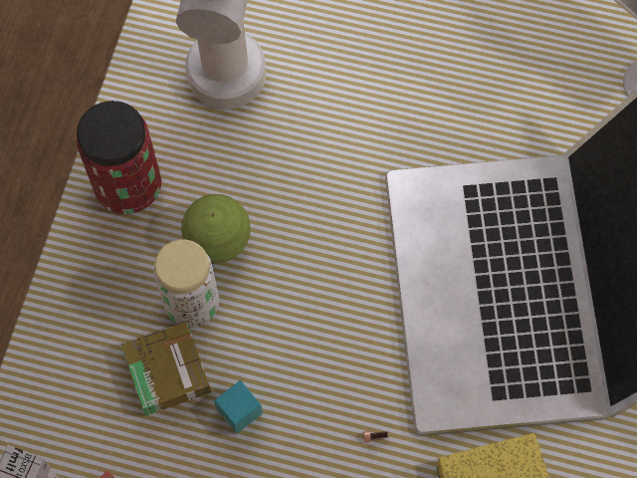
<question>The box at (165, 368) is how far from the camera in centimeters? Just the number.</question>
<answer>165</answer>
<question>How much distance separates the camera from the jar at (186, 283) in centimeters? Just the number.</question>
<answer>159</answer>
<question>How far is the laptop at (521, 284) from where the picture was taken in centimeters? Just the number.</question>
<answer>170</answer>
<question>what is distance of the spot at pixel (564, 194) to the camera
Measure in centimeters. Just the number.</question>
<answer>174</answer>
